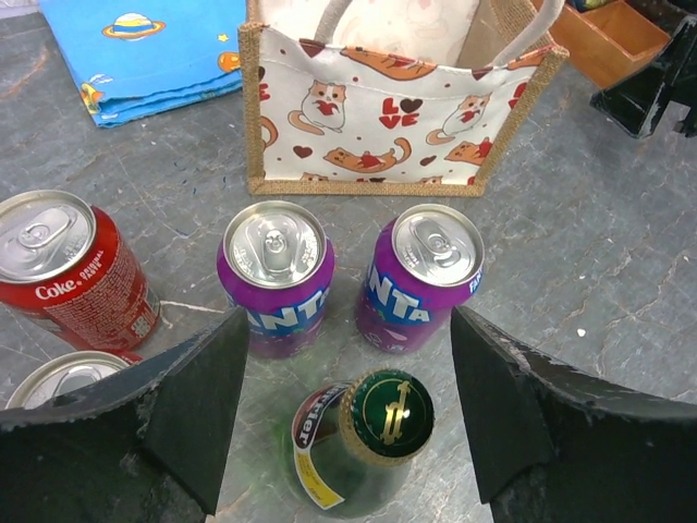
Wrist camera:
<question>What forward distance along the gripper's axis separates the fingertips from the red Coke can?
A. 1.1 inches B. 1.9 inches</question>
<answer>B</answer>
<question>Depth to the green capped bottle, please.
A. 3.4 inches B. 9.5 inches C. 4.8 inches D. 6.7 inches</question>
<answer>C</answer>
<question>left/right distance from the fingertips to the green capped bottle
Measure in inches.</question>
<answer>Right: 0.4 inches</answer>
<question>Which way should I jog the tool to line it up with the red Coke can, left or right?
A. right B. left</question>
<answer>B</answer>
